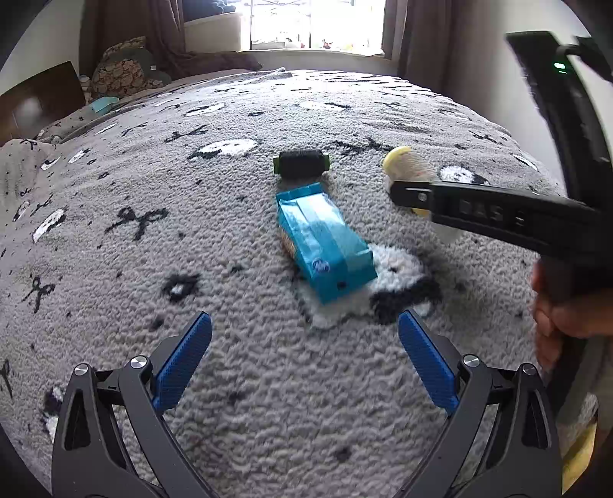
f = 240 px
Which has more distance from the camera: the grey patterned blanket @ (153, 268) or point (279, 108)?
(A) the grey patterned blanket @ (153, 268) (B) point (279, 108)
B
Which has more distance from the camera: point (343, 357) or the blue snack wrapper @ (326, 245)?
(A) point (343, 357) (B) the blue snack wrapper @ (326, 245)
B
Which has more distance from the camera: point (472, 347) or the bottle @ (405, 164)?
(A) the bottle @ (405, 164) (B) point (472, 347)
A
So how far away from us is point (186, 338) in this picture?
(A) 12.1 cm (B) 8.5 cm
B
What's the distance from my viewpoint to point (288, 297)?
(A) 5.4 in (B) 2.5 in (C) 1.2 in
A
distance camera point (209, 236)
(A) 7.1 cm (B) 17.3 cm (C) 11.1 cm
B
